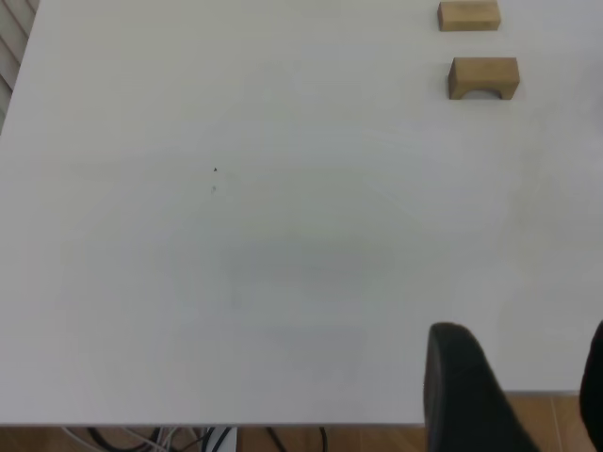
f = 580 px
Which one is farther, camera-wise: the surface at <532, 423> or the surface at <139, 267>?
A: the surface at <532, 423>
B: the surface at <139, 267>
A
Please report the distance between the lens and the surface at <70, 153>.
A: 46.3 inches
B: 22.1 inches
C: 10.6 inches
B
Work out how far the surface at <303, 154> is from the camera's viewpoint.
A: 21.9 inches
B: 198.0 inches
C: 95.0 inches
D: 45.6 inches
A
Which is the closer of the two, the surface at <105, 432> or the surface at <403, 137>?
A: the surface at <105, 432>
B: the surface at <403, 137>
B
Does the gap between the lens and the surface at <407, 279> exceed 8.3 inches?
A: No
B: Yes
B
